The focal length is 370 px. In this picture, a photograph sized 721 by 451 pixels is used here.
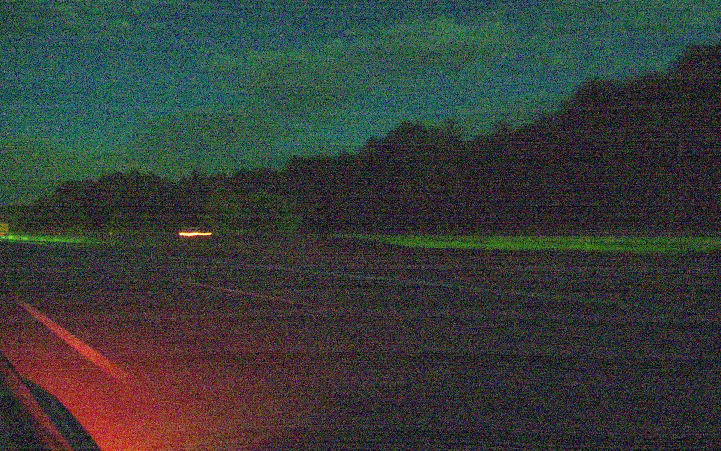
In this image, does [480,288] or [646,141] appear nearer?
[480,288]

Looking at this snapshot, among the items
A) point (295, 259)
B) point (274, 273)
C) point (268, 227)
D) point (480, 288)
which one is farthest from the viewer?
point (268, 227)

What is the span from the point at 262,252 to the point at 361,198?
178 ft

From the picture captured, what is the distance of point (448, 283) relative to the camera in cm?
971

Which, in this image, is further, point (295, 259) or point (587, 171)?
point (587, 171)

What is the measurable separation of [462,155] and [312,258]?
170 ft

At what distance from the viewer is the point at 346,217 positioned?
71585 mm

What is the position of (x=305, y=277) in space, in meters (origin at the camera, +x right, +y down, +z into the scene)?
(-1.47, 1.54, 11.10)

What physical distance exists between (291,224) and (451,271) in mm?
49748

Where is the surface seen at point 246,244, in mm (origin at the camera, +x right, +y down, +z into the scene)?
(-5056, 938, 17469)

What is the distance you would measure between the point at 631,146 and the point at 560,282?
43158mm

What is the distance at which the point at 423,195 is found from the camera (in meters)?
60.9

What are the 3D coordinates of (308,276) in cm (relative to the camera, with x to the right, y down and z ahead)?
(-145, 156, 1166)

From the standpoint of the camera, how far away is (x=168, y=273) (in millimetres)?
12754

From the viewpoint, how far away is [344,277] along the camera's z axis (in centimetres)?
1112

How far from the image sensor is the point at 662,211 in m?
41.6

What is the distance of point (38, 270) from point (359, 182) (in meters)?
58.0

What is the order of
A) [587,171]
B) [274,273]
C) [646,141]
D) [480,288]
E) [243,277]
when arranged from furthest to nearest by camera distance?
[587,171], [646,141], [274,273], [243,277], [480,288]

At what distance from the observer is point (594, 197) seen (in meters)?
48.6

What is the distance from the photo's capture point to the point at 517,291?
839 cm

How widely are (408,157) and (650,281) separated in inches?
2366

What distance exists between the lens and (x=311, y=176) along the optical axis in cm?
7883

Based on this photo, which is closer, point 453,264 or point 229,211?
point 453,264
